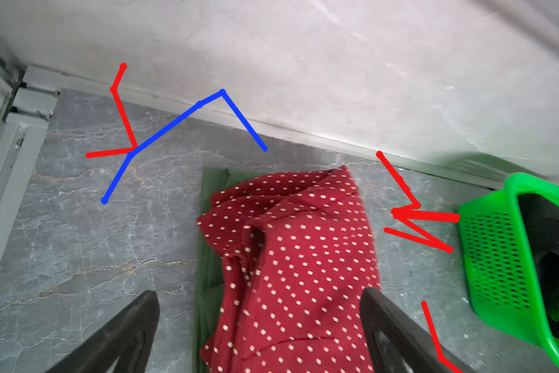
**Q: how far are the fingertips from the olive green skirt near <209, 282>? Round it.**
about 16 centimeters

